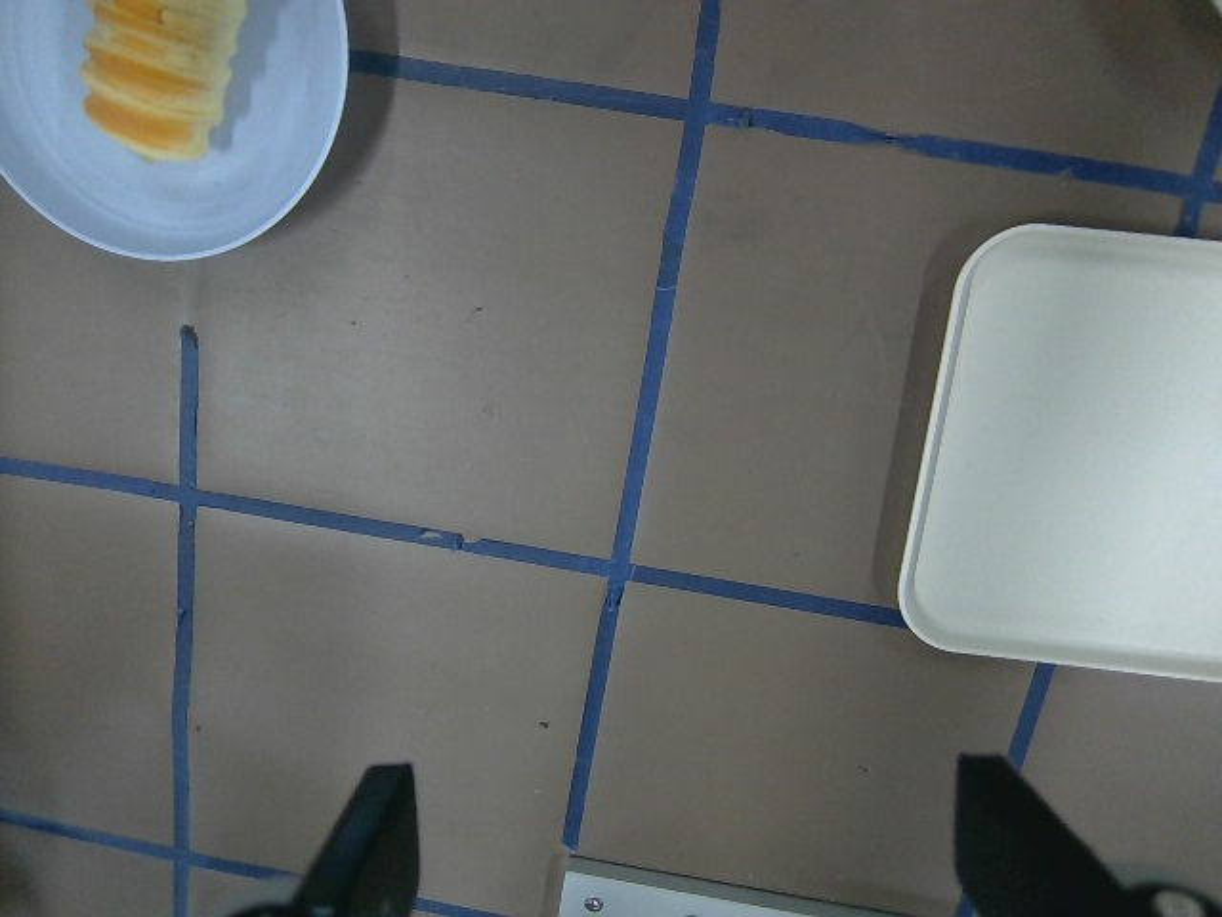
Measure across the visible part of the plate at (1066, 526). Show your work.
Physical size ~ 22.3 cm
Opposite edges: (1057, 662), (1100, 232)
Apparent size = sqrt((1100 - 1057)**2 + (662 - 232)**2) = 432 px
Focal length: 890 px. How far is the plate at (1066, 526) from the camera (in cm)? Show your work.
Depth = focal length * physical size / apparent size = 890 * 22.3 / 432 = 45.9 cm
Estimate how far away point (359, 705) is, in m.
0.524
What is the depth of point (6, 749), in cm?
55.6
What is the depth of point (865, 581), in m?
0.477
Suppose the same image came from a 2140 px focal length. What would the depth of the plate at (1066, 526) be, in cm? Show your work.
Depth = focal length * physical size / apparent size = 2140 * 22.3 / 432 = 110.5 cm
